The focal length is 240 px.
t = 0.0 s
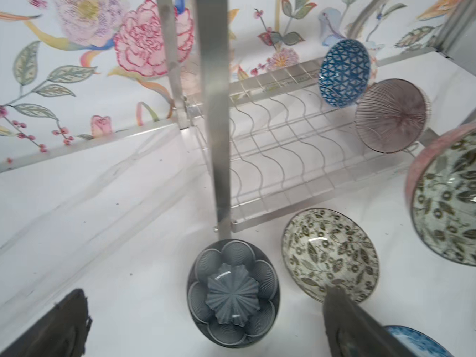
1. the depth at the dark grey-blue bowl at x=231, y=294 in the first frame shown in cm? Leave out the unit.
34.3
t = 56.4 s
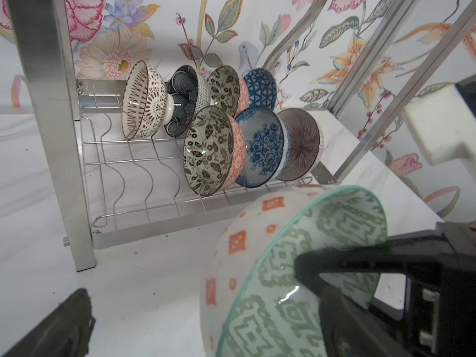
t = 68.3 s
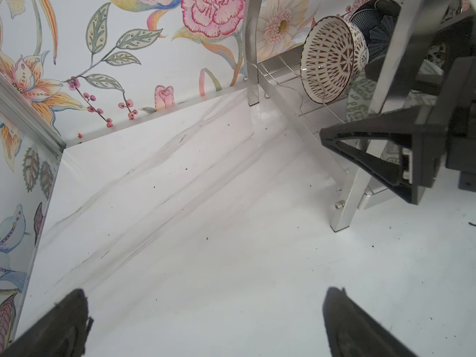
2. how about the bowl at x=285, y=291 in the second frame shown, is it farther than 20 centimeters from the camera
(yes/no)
No.
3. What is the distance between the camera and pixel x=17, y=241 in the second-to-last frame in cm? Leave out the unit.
25.1
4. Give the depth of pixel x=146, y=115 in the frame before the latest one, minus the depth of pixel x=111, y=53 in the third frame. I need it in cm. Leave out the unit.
-10.4
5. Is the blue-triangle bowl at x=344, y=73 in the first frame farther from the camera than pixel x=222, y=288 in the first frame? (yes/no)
Yes.
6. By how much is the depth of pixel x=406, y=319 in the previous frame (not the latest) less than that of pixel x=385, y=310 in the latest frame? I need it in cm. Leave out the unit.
13.4
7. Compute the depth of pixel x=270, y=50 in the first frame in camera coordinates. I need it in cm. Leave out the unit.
55.7
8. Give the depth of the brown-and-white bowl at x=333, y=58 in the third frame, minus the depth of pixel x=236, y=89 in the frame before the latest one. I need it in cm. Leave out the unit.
-7.8
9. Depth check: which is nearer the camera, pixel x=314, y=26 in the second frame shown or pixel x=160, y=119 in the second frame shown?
pixel x=160, y=119 in the second frame shown
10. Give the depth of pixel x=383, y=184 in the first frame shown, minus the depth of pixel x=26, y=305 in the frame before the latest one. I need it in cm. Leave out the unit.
23.8
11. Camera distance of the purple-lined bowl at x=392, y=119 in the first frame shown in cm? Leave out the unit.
46.4
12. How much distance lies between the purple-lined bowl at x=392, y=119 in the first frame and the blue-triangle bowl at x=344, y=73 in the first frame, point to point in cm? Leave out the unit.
11.8
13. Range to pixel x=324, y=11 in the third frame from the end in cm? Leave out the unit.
54.2
